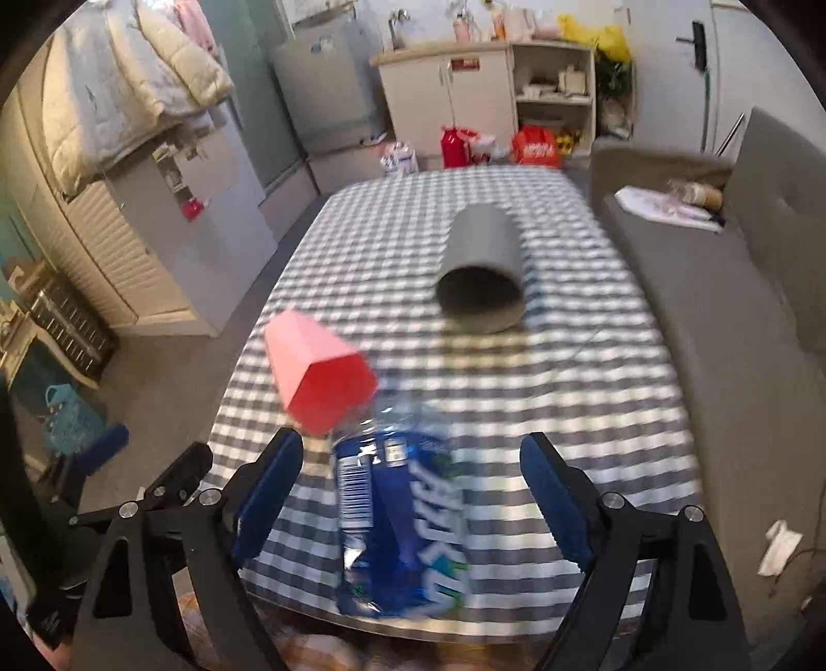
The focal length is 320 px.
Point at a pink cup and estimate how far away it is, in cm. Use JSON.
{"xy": [320, 373], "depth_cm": 18.7}
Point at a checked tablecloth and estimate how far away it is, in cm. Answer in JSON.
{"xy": [593, 392], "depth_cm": 19.8}
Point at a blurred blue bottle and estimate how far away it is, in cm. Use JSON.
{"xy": [400, 522], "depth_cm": 12.2}
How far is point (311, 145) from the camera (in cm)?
159.5
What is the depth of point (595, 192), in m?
0.80
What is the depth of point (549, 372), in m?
0.22
